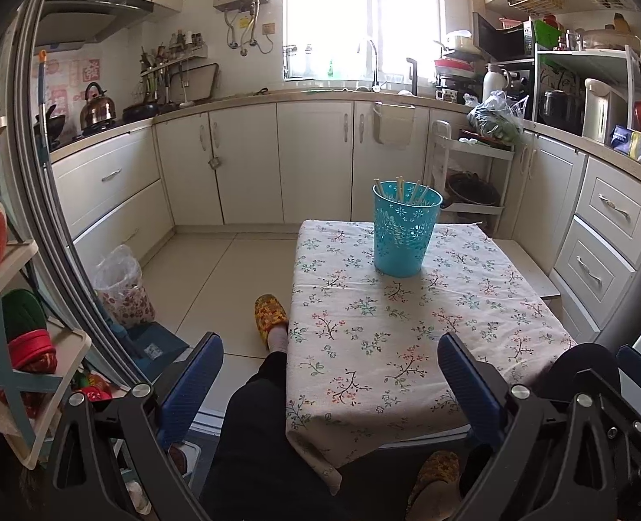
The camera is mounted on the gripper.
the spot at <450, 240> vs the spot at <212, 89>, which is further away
The spot at <212, 89>.
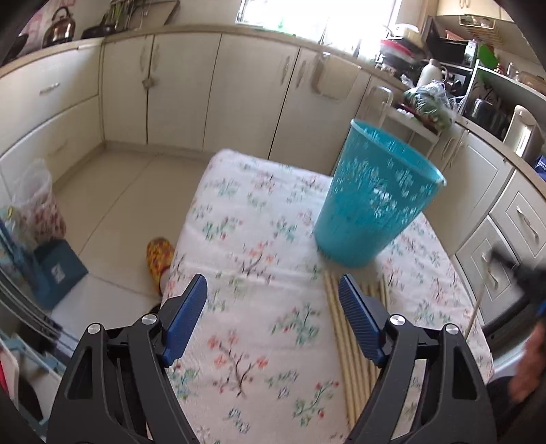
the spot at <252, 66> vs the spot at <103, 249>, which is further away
The spot at <252, 66>.
